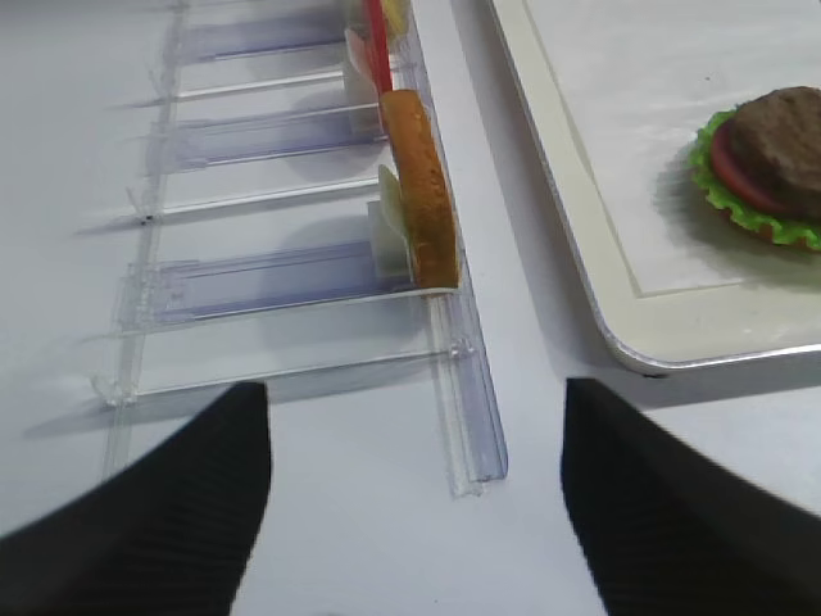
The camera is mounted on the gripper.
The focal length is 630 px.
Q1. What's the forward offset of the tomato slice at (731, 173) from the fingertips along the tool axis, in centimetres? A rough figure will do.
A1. Approx. 22 cm.

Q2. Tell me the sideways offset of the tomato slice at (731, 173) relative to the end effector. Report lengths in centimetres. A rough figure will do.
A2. 16 cm right.

